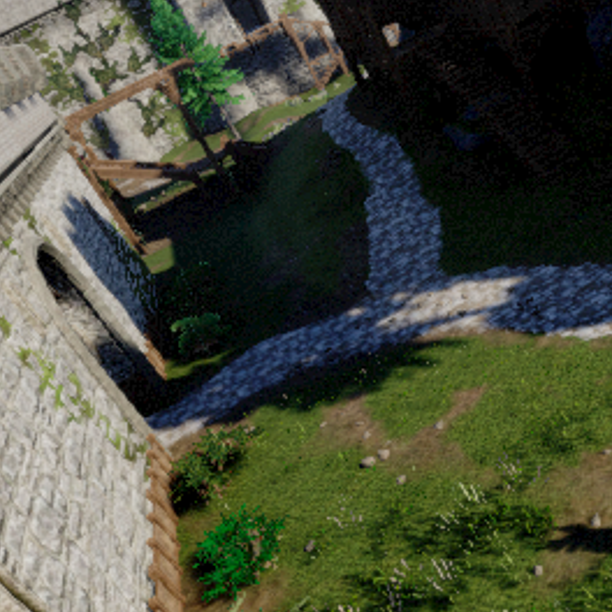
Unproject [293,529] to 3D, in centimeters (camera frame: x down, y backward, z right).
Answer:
(497, -1640, -18)

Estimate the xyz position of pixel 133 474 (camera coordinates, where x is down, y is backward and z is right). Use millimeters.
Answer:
(4157, -18907, -4004)

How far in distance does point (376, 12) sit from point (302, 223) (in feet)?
34.1

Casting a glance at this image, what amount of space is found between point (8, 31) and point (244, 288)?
148 feet

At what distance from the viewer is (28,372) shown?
55.1 feet

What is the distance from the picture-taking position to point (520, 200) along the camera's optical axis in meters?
24.8

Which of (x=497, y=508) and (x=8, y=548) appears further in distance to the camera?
(x=497, y=508)

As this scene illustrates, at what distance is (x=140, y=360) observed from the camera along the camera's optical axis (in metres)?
25.9

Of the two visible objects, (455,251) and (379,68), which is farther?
(379,68)

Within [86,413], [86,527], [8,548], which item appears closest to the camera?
[8,548]

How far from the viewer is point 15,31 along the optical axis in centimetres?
6611

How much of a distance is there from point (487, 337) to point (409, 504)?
5.81m

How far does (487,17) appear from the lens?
2691cm

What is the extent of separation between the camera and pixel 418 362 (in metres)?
19.8

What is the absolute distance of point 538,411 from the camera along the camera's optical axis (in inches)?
607

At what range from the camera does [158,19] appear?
4892cm

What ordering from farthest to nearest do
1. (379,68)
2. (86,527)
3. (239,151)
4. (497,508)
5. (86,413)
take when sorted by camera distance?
1. (239,151)
2. (379,68)
3. (86,413)
4. (86,527)
5. (497,508)

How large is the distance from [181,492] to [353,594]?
7.65m

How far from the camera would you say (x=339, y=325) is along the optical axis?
24170 mm

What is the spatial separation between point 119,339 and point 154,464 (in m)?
6.45

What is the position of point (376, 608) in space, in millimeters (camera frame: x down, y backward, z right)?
(5462, -13011, 1322)

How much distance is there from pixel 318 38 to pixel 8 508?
60836 millimetres

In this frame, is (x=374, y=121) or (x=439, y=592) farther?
(x=374, y=121)
